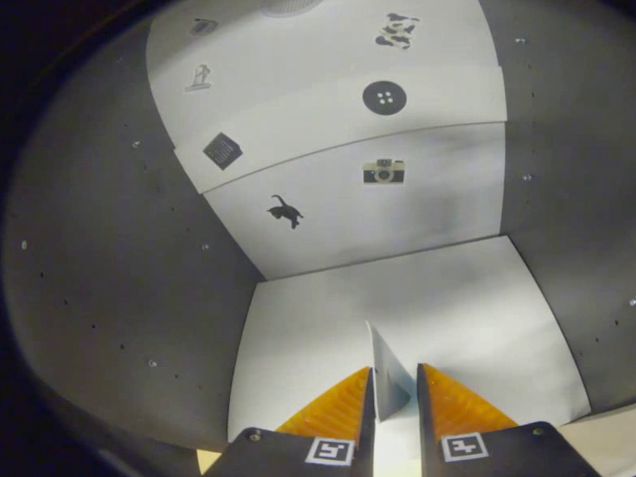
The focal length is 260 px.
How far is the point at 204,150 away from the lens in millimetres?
259

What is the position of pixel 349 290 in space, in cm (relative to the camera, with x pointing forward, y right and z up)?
(27.9, 3.3, -6.4)

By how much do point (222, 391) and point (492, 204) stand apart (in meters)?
0.383

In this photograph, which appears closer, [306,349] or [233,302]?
[306,349]

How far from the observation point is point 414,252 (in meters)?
0.313

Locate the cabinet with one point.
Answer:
[115, 289]

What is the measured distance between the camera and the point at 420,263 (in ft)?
0.896

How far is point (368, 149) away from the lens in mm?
242

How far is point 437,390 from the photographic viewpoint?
97mm

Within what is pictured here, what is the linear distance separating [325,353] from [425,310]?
107mm

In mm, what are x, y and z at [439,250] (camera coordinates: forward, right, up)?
(280, 138, -14)

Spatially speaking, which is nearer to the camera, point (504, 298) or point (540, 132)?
point (540, 132)

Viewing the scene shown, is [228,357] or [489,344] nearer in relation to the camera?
[489,344]

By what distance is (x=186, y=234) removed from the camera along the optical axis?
10.25 inches

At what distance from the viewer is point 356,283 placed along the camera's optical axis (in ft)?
0.930

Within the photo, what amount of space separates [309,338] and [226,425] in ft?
0.484

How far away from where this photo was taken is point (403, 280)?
263 mm

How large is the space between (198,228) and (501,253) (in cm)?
34.0
